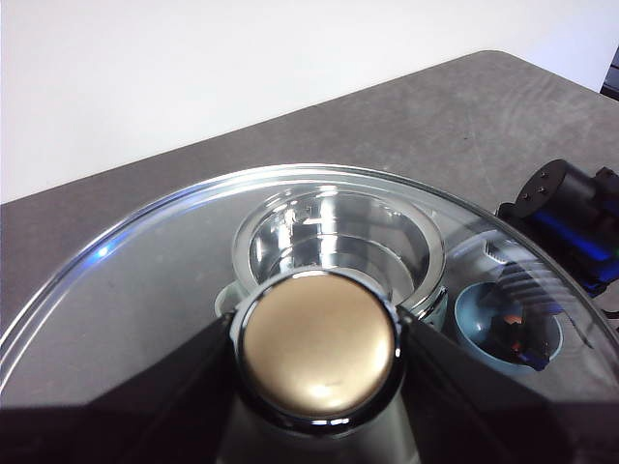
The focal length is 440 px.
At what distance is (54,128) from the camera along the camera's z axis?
74.8 cm

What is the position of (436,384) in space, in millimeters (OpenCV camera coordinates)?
(25, 32, 92)

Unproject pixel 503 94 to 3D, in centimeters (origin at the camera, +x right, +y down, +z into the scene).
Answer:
(41.0, -30.5, 97.0)

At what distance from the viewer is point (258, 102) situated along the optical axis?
3.014 ft

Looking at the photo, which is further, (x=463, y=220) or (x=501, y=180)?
(x=501, y=180)

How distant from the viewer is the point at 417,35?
1.00 meters

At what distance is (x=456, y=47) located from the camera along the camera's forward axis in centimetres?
108.9

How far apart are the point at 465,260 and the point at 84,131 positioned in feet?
2.52

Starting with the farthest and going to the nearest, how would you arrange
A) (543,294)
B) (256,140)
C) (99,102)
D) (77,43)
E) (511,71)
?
1. (511,71)
2. (256,140)
3. (99,102)
4. (77,43)
5. (543,294)

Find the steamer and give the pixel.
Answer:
[338,243]

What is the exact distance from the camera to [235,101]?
89.0 cm

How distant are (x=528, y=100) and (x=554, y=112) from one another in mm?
65

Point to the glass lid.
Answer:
(146, 291)

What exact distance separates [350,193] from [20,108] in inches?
28.08

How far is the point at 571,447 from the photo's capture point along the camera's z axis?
2.06 inches

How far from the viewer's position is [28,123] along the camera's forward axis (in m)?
0.72

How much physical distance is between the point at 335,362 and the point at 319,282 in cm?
2.2

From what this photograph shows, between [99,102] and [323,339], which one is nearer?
[323,339]

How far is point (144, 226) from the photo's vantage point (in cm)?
19.2
